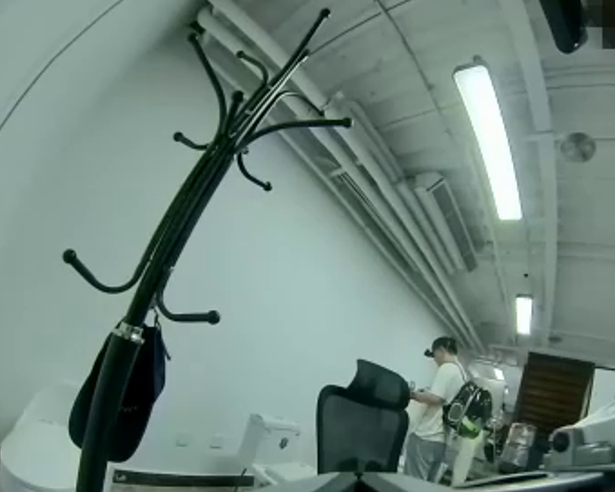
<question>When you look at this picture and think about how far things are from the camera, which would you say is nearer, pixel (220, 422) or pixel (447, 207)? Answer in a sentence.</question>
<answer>Of pixel (220, 422) and pixel (447, 207), the shallower in depth is pixel (220, 422).</answer>
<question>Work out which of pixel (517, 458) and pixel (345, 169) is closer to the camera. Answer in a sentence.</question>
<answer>In the depth comparison of pixel (517, 458) and pixel (345, 169), the closer one is pixel (345, 169).</answer>
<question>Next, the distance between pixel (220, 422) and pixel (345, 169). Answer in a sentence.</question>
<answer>Pixel (345, 169) lies at a distance from pixel (220, 422) of about 2.0m.</answer>
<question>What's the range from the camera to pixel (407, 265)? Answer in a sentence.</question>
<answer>As far as I can tell, pixel (407, 265) is 3.0m from the camera.</answer>
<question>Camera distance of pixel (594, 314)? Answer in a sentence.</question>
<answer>In camera coordinates, pixel (594, 314) has a depth of 2.3m.</answer>
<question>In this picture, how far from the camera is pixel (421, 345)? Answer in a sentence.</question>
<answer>Pixel (421, 345) has a depth from the camera of 3.3m.</answer>
